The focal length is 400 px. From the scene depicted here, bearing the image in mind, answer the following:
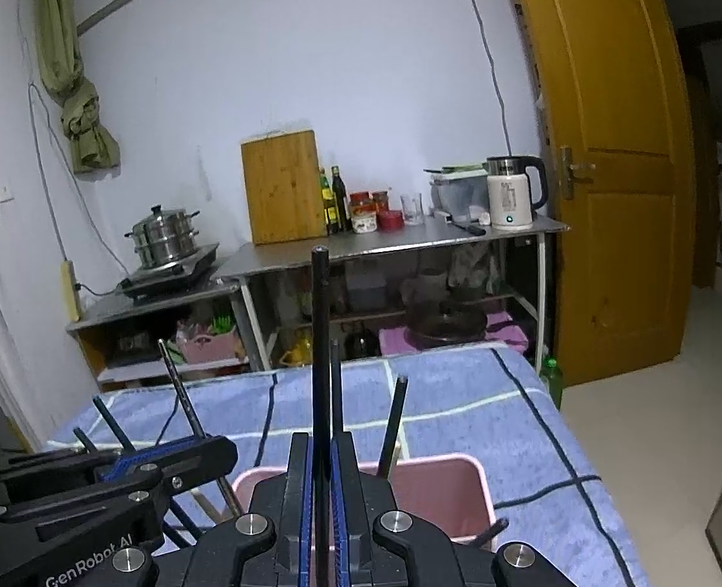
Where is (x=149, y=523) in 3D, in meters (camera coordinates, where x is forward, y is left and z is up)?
(0.085, 0.058, -0.063)

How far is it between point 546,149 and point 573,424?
114.8 cm

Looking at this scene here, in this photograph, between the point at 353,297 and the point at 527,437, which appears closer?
the point at 527,437

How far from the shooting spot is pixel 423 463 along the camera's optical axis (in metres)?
0.213

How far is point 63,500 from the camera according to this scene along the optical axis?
8.2 centimetres

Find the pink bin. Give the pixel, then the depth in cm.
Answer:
(441, 494), 21.4 cm

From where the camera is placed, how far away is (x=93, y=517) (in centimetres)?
7.8

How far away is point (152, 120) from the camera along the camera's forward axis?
1442 mm

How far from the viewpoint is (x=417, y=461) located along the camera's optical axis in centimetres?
21.4

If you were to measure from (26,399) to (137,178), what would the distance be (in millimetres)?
1043

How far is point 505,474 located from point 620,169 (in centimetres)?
139.3

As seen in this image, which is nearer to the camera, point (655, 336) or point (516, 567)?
point (516, 567)

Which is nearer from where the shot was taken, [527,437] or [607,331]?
[527,437]

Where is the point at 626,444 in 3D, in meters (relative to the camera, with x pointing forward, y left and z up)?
(1.132, -0.988, -0.496)

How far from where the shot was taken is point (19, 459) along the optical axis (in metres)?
0.118

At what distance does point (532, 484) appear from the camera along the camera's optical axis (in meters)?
0.324

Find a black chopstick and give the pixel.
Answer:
(320, 332)

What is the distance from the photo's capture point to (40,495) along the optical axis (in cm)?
10.6

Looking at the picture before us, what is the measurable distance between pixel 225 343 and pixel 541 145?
1535 millimetres
